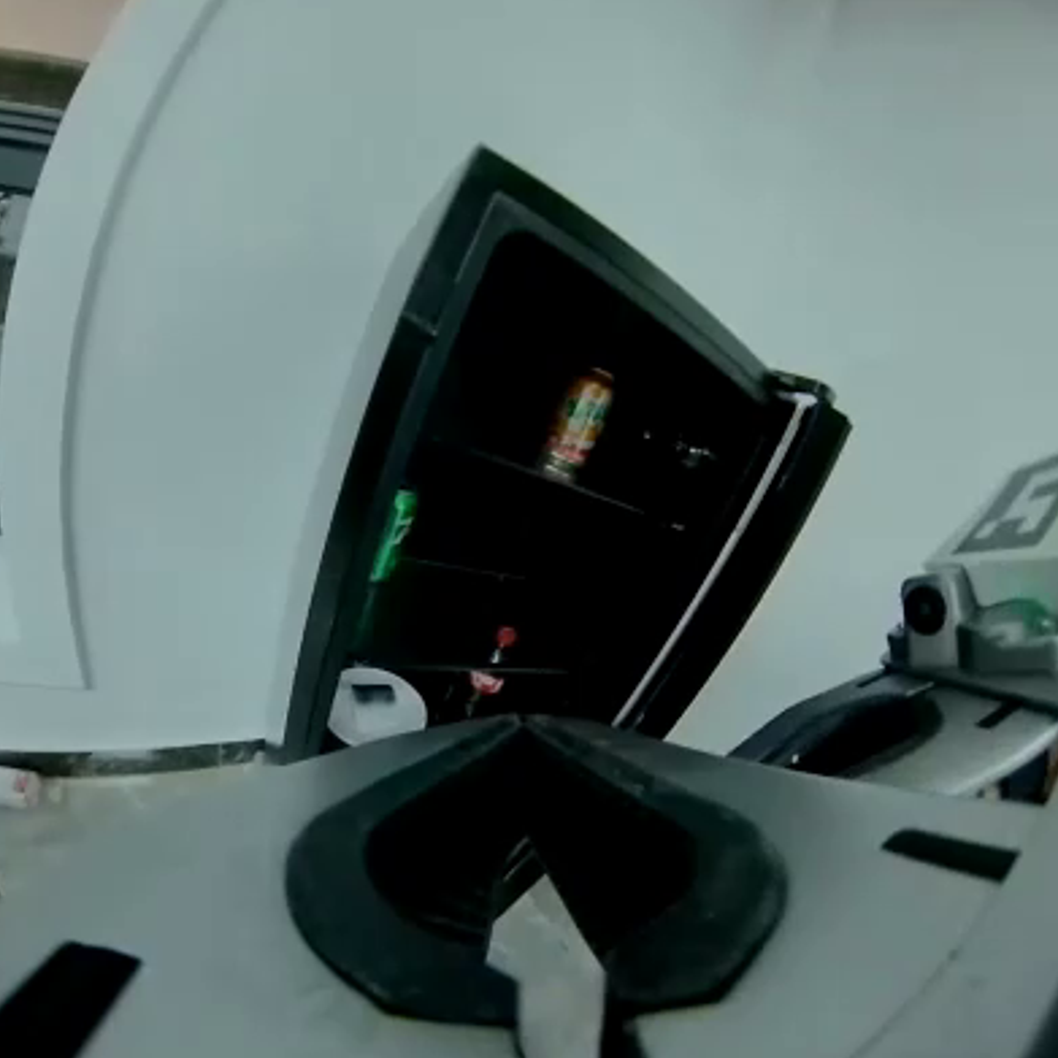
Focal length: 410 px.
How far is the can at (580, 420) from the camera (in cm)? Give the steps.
Real size ~ 13.3 cm
Edge pixels: (556, 478), (602, 368)
Size in pixels = sqrt((602 - 556)**2 + (478 - 368)**2) = 119 px
Distance = focal length * real size / size in pixels = 410 * 13.3 / 119 = 45.8 cm
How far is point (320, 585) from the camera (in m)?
0.252
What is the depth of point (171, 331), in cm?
36.3
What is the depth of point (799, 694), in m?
0.583
